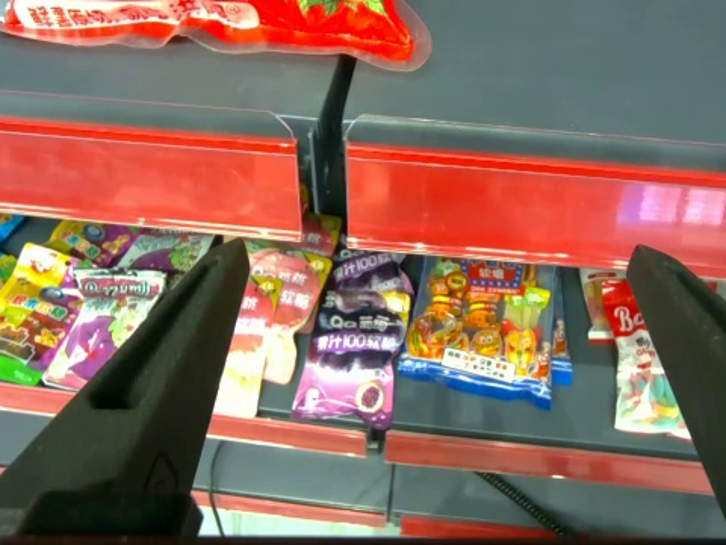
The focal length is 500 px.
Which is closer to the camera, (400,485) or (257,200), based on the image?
(257,200)

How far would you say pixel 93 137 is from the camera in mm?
197

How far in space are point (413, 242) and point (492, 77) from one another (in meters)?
0.074

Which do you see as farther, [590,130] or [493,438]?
[493,438]

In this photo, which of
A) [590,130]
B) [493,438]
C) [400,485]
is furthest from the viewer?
[400,485]

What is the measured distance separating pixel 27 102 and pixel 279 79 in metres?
0.098

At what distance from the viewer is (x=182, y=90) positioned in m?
0.201

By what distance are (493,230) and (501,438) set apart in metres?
0.369

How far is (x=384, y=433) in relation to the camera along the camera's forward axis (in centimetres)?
51.9

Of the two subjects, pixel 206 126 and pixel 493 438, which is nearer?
pixel 206 126

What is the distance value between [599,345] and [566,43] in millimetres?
430

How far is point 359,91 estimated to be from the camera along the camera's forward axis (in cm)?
19.6

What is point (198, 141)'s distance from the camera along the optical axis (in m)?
0.190

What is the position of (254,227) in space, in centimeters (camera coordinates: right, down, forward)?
(-4.6, -1.9, 21.6)

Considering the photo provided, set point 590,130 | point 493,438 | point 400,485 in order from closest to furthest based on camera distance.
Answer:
point 590,130 < point 493,438 < point 400,485

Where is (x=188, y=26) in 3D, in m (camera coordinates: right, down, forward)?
(-0.072, -0.102, 0.212)

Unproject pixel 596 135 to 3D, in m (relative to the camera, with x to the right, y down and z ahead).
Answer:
(0.086, -0.050, 0.175)

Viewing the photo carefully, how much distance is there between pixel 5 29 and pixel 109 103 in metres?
0.074

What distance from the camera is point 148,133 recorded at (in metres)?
0.192

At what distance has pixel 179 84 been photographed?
0.204 m

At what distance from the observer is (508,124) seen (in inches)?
7.12

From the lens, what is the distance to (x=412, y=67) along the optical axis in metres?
0.202

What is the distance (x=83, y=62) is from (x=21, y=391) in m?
0.492
